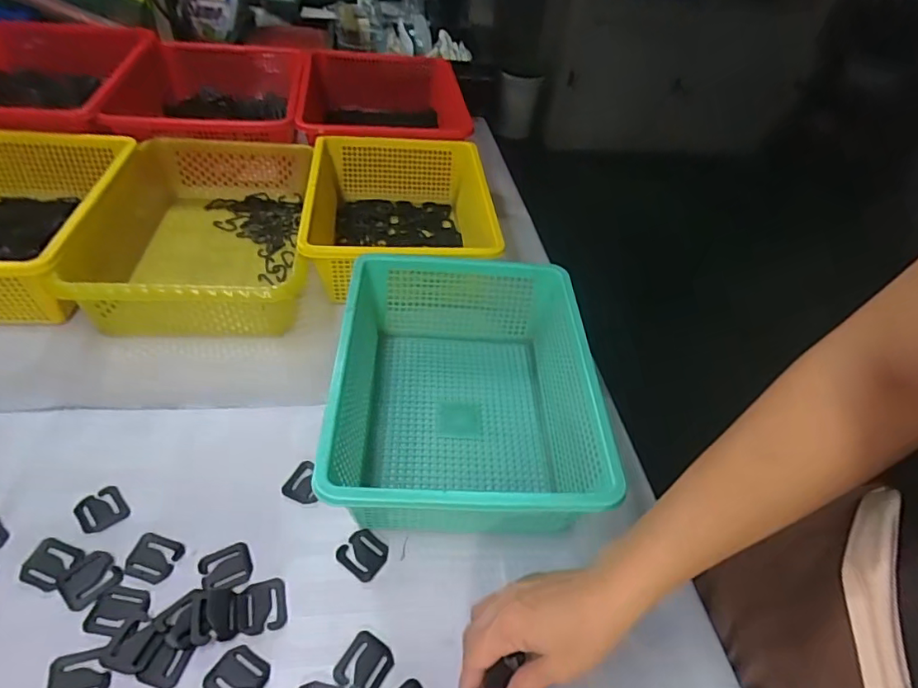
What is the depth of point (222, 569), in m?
0.438
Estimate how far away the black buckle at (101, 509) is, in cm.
46.3
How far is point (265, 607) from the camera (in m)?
0.421
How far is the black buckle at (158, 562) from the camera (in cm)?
44.0
